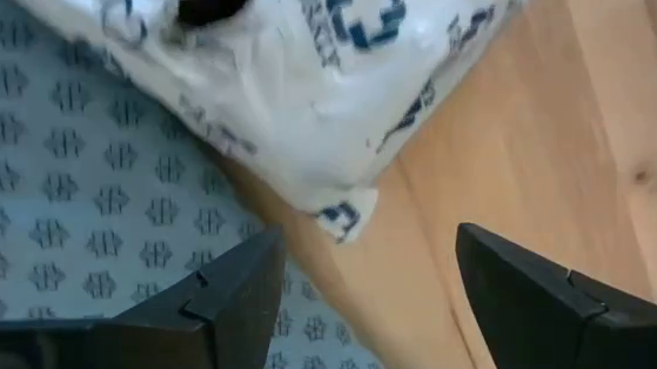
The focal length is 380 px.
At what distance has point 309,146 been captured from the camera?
0.122 meters

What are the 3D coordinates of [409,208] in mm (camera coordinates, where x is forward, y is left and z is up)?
(173, -37, -11)

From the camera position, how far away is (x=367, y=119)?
4.83 inches

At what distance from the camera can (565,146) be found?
0.548 ft

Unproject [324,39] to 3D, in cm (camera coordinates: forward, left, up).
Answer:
(11.5, 0.1, 4.4)

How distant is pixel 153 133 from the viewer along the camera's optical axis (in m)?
0.125

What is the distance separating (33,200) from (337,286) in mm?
121

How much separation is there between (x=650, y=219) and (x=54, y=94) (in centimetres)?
24.7

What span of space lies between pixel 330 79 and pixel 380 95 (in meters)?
0.017

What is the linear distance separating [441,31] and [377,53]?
23 mm

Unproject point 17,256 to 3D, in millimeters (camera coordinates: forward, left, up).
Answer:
(126, 99, -23)

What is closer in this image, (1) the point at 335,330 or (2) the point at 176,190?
(2) the point at 176,190

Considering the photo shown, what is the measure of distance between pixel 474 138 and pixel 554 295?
0.111m

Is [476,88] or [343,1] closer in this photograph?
[343,1]

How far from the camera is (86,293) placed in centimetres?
13.1

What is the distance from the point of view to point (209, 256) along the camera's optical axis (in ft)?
0.437

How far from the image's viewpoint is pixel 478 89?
16.1 centimetres

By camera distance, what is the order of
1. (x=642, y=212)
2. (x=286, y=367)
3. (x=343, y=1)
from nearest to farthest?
(x=343, y=1) → (x=286, y=367) → (x=642, y=212)

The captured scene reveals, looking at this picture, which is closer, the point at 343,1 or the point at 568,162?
the point at 343,1

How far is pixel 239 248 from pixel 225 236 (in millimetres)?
49

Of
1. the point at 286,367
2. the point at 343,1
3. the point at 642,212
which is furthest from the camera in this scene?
the point at 642,212

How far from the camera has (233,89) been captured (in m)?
0.115

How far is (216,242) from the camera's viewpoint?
133 millimetres
